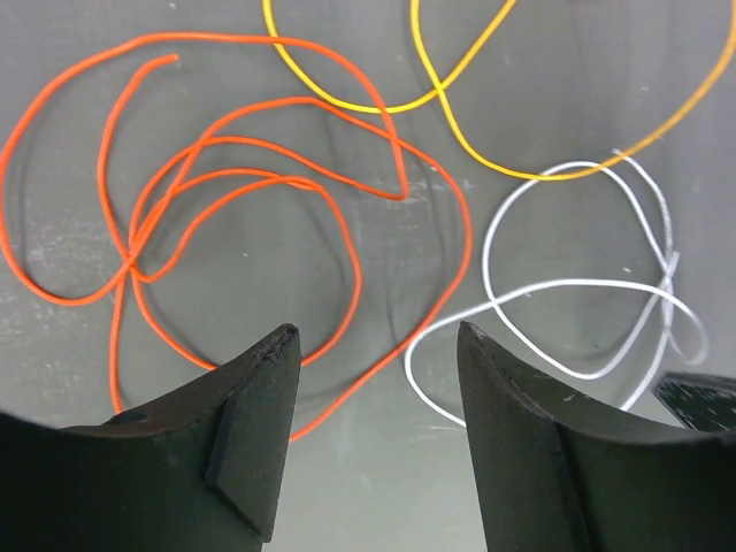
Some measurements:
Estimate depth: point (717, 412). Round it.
approximately 6 inches
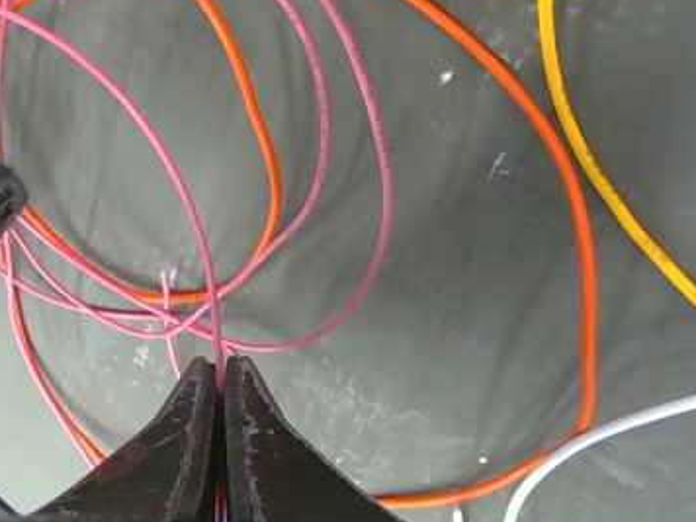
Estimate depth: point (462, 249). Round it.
approximately 5 inches
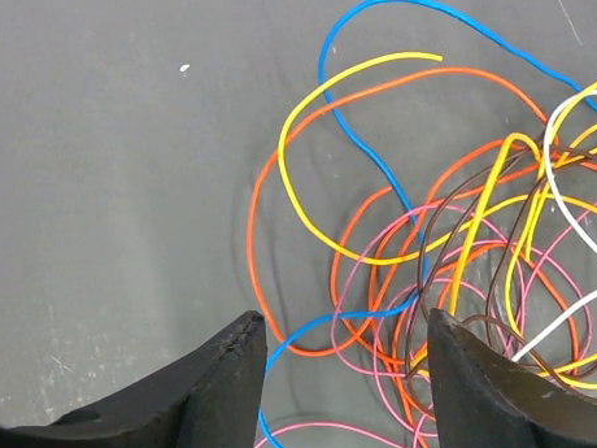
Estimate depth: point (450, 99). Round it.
approximately 9 inches
